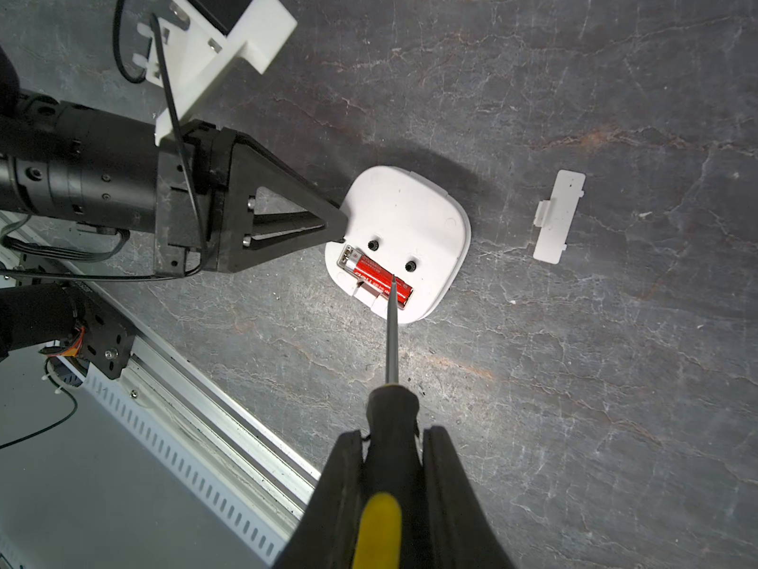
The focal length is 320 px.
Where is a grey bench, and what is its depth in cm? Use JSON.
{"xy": [633, 344], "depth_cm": 21.6}
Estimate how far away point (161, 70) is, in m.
0.145
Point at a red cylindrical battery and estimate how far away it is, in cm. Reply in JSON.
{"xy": [376, 275], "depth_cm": 23.1}
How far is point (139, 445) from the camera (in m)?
0.375
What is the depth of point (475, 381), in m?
0.250
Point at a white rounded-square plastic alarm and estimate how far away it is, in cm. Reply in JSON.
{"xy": [406, 216], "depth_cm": 21.7}
